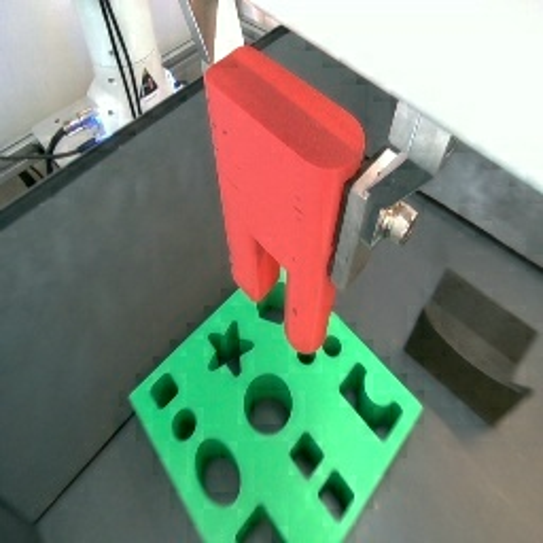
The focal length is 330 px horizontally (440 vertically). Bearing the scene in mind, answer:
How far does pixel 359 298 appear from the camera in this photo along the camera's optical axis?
0.483m

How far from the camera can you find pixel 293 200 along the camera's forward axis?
0.125 m

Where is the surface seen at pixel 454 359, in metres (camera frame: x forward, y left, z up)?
(0.385, -0.221, -0.075)

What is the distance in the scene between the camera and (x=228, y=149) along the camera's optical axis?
0.140 m

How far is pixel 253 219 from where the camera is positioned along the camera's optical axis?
0.152m

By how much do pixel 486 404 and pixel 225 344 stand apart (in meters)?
0.311

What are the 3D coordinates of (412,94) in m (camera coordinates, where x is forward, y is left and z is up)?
(0.072, -0.032, 0.029)

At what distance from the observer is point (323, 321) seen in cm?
17.0

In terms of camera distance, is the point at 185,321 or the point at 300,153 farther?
the point at 185,321

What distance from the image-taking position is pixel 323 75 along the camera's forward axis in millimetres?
566

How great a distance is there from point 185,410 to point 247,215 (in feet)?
0.850

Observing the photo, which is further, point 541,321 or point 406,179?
point 541,321

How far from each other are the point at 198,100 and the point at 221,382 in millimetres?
282

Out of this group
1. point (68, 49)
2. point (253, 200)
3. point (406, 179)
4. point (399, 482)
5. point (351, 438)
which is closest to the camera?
point (406, 179)

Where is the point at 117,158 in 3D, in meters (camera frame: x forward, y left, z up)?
(0.396, 0.177, 0.104)

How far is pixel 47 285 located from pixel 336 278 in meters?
0.343

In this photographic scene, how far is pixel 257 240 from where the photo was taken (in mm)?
159

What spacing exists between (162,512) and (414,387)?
1.046 feet

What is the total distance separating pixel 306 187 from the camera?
116 mm

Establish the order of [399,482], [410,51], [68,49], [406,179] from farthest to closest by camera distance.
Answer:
[68,49] > [399,482] > [406,179] > [410,51]

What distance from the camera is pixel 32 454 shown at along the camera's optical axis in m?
0.349

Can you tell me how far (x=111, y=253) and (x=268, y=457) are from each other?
0.249 meters

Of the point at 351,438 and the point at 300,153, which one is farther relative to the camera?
the point at 351,438
